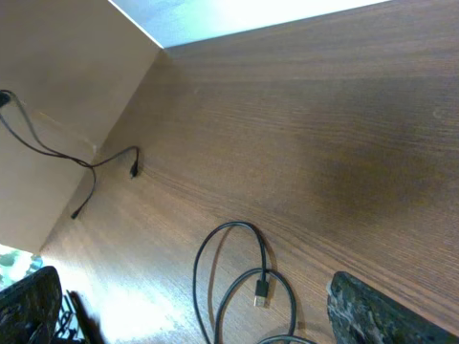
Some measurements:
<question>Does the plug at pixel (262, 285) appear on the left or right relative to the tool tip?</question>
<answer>Right</answer>
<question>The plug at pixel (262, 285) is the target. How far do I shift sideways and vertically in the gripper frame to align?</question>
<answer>Right 8.2 cm and down 22.5 cm</answer>
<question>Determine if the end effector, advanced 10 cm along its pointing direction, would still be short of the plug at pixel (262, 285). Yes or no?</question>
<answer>Yes</answer>
